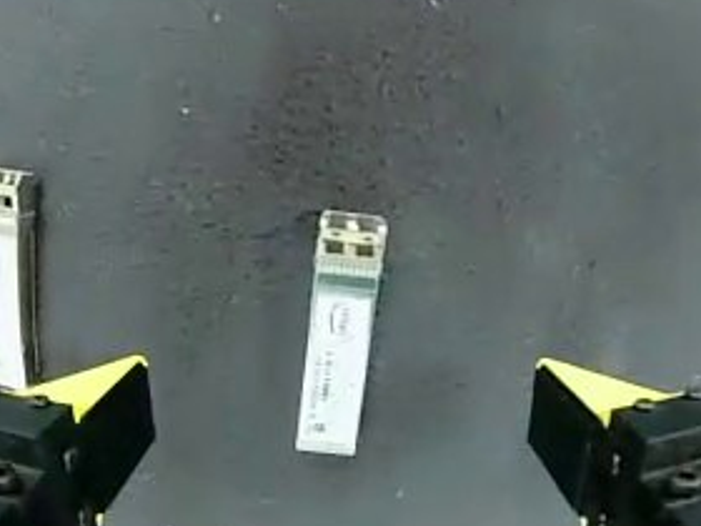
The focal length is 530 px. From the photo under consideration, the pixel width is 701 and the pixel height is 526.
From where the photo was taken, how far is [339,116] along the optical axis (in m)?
0.11

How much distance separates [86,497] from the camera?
77 mm

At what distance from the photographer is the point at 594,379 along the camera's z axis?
9.3 centimetres

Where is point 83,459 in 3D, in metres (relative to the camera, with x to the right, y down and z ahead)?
(-0.044, 0.035, 0.078)

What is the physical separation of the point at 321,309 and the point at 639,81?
3.84 inches

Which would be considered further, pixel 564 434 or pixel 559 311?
pixel 559 311

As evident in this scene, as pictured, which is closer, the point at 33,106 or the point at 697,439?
the point at 697,439

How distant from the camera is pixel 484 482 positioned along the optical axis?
0.428 ft

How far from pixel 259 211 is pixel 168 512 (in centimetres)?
8.8

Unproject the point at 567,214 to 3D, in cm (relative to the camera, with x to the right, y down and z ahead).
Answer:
(5.2, -1.0, 12.0)

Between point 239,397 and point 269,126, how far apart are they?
65 mm

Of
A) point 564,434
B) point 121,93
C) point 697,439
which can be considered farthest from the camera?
point 121,93

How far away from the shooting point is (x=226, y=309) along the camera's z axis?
120 millimetres

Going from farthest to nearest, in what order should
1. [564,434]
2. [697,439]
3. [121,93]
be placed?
[121,93] → [564,434] → [697,439]

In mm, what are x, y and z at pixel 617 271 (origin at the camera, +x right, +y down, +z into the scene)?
(68, 4, 123)

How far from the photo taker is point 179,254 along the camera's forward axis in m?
0.12

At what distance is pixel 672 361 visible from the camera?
0.421 ft

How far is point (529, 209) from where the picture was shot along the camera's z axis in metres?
0.12

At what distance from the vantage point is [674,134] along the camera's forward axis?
0.386ft

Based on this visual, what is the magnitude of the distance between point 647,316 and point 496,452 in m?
0.05

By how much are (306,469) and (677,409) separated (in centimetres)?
8.9

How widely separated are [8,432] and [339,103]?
0.304ft

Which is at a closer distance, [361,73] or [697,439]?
[697,439]
